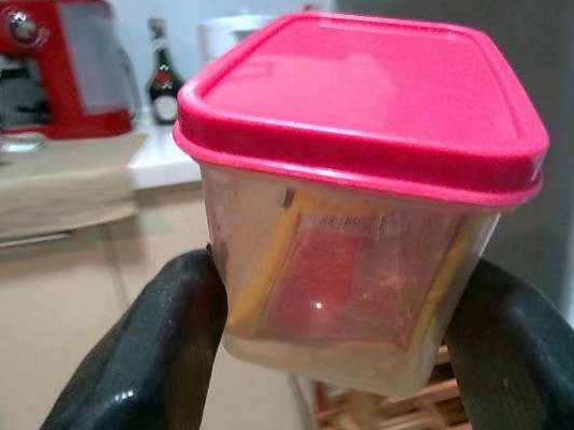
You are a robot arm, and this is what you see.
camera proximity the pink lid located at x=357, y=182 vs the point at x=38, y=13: The pink lid located at x=357, y=182
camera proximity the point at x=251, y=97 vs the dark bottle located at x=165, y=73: The point at x=251, y=97
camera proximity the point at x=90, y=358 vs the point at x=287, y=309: The point at x=90, y=358
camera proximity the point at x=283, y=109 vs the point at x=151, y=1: The point at x=283, y=109
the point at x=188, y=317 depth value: 7.2 centimeters
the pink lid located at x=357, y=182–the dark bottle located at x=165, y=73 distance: 104.1 centimeters
